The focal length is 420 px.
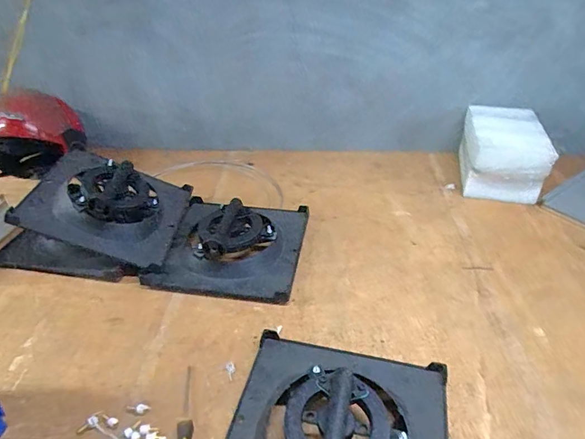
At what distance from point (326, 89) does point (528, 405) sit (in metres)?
0.940

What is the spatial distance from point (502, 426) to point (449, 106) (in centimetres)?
87.9

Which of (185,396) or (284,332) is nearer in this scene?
(185,396)

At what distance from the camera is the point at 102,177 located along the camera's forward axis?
0.902 metres

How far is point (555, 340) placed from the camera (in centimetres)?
71.8

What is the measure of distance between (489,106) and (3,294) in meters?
1.259

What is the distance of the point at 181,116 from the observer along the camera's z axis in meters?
1.479

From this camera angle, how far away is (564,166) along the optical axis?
3.580 feet

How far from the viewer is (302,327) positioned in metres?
0.752

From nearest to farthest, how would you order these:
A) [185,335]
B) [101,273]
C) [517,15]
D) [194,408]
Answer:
[194,408], [185,335], [101,273], [517,15]

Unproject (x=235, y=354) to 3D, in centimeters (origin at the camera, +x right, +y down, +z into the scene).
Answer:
(-9.6, 22.8, 70.4)

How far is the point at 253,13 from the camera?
1092 millimetres

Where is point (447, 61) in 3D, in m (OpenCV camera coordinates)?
(0.425, -0.432, 1.144)

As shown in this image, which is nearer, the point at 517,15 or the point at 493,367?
the point at 493,367

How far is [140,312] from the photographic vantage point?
30.61 inches

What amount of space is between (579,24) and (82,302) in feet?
4.308

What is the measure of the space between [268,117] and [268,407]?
0.978m

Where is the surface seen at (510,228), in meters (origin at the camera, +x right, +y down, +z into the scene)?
(0.508, 0.021, 0.972)

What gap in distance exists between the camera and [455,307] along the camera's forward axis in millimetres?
780

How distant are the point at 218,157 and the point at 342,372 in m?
0.853

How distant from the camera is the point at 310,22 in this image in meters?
1.090

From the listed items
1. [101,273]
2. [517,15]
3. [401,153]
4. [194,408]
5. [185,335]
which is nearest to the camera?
[194,408]

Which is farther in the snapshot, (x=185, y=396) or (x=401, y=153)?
(x=401, y=153)
